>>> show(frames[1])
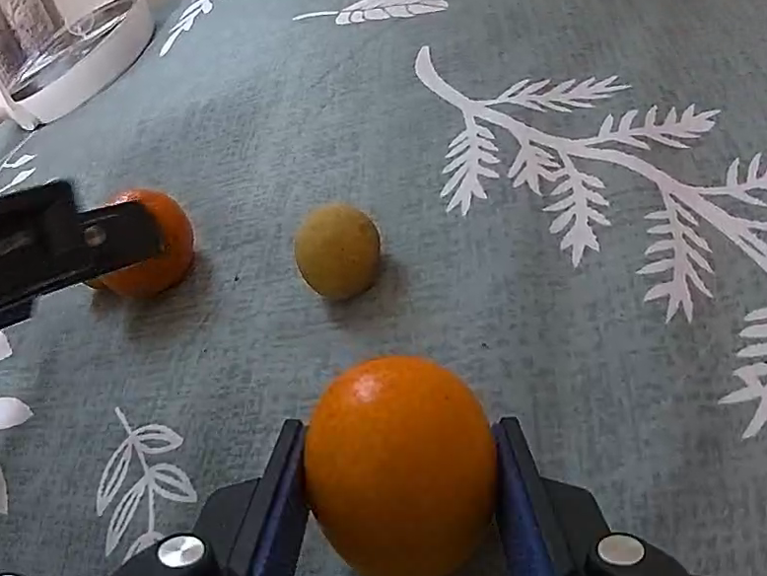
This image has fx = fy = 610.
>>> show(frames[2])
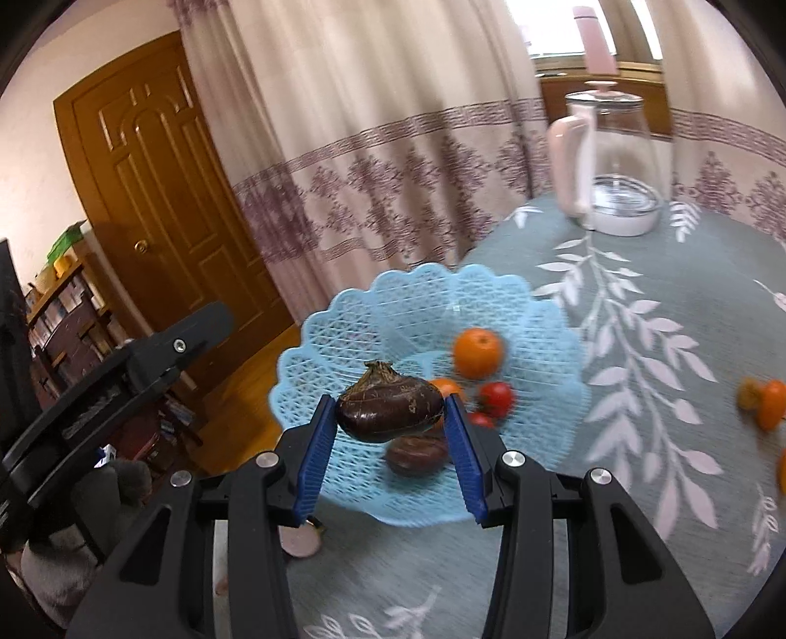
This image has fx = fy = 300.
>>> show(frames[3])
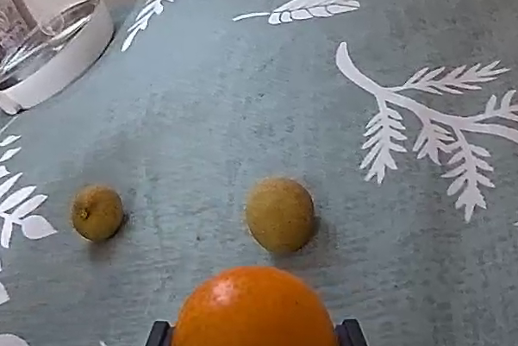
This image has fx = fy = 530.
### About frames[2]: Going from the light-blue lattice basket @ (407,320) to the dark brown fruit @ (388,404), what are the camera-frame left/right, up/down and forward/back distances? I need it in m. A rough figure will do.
left by 0.02 metres, down by 0.03 metres and back by 0.17 metres

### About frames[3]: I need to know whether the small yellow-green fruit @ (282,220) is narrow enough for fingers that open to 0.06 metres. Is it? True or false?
true

